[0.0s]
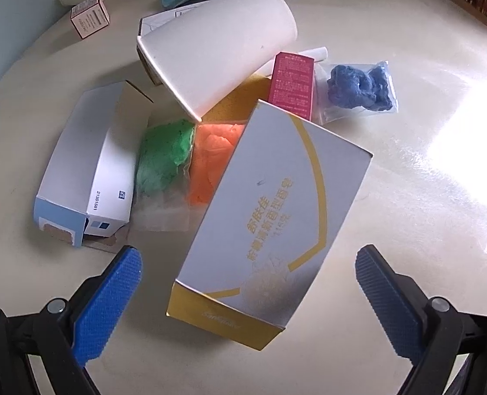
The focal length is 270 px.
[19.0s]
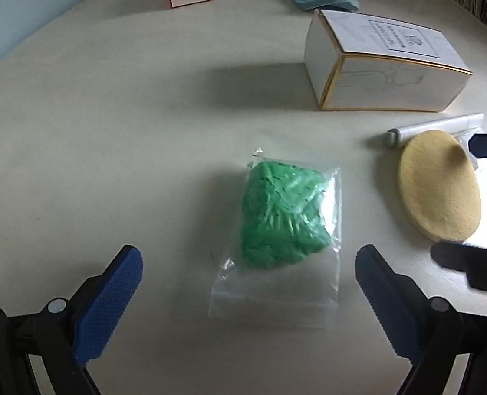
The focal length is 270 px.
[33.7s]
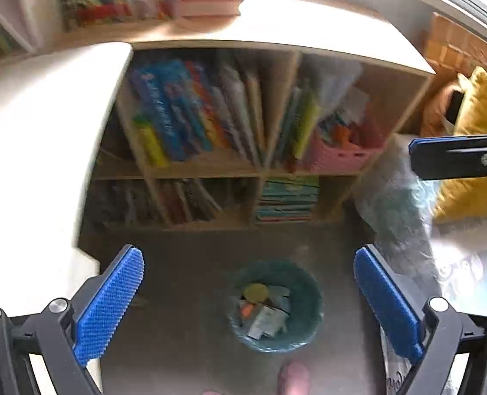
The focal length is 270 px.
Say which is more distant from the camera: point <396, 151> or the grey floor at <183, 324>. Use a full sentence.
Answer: Of point <396, 151> and the grey floor at <183, 324>, the one with the larger depth is the grey floor at <183, 324>.
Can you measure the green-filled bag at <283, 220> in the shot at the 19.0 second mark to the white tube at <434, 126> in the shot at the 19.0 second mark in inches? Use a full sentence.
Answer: The green-filled bag at <283, 220> in the shot at the 19.0 second mark and the white tube at <434, 126> in the shot at the 19.0 second mark are 5.3 inches apart.
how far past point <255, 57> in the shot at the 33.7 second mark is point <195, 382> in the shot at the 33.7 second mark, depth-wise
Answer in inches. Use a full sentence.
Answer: Point <195, 382> in the shot at the 33.7 second mark sits deeper in the scene than point <255, 57> in the shot at the 33.7 second mark, by 11.1 inches.
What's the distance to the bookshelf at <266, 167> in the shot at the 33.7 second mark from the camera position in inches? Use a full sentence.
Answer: Relative to the camera, the bookshelf at <266, 167> in the shot at the 33.7 second mark sits at a depth of 24.9 inches.
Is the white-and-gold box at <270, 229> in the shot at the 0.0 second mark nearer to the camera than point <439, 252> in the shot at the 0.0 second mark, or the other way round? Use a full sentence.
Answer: Comparing how far point <439, 252> in the shot at the 0.0 second mark and the white-and-gold box at <270, 229> in the shot at the 0.0 second mark are from the camera, the nearer is the white-and-gold box at <270, 229> in the shot at the 0.0 second mark.
